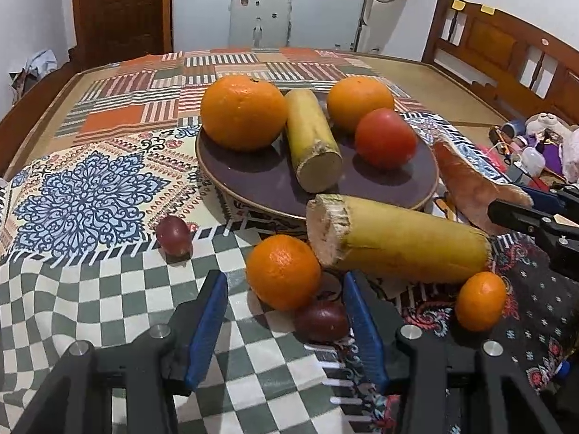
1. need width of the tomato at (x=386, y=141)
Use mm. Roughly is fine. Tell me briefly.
Roughly 48 mm.
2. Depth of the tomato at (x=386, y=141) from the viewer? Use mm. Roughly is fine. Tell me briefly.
The camera is 196 mm from the tomato at (x=386, y=141).
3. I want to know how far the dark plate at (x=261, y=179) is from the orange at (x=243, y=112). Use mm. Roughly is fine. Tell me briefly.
The distance is about 49 mm.
